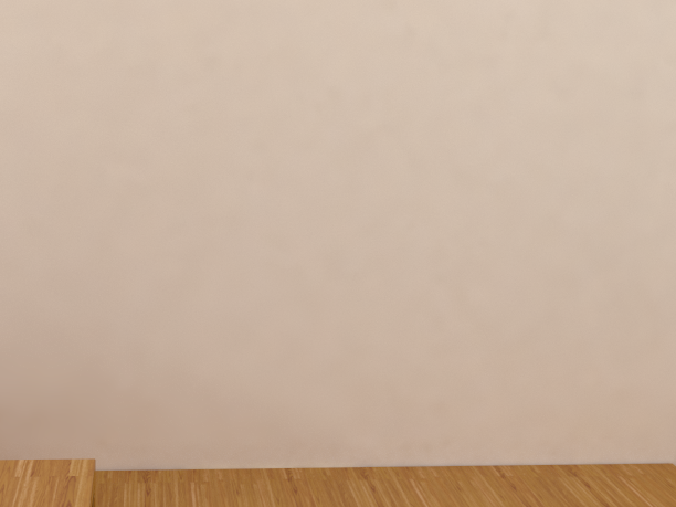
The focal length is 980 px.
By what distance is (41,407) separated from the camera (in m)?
3.79

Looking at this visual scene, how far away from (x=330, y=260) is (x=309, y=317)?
0.25m

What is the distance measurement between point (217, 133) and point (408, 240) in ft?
2.86

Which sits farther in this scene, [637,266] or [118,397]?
[637,266]

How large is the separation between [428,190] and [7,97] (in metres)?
1.65

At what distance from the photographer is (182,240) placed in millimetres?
3757

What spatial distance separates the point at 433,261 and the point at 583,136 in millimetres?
765

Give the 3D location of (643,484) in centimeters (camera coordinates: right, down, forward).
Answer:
(124, 94, 412)

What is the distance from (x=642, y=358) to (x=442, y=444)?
2.99ft

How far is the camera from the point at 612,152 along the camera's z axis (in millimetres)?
4009

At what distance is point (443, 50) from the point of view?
12.4 ft

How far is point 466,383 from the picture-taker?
411 centimetres

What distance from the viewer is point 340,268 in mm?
3902

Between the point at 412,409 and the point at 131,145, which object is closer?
the point at 131,145

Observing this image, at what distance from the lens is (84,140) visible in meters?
3.61

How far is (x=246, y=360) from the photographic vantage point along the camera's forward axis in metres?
3.91

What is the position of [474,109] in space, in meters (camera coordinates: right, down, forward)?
(0.52, -0.56, 3.86)

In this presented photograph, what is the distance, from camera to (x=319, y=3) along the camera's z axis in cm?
366

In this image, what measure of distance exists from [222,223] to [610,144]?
1570mm

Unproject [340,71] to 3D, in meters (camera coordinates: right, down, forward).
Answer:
(0.01, -0.69, 3.73)
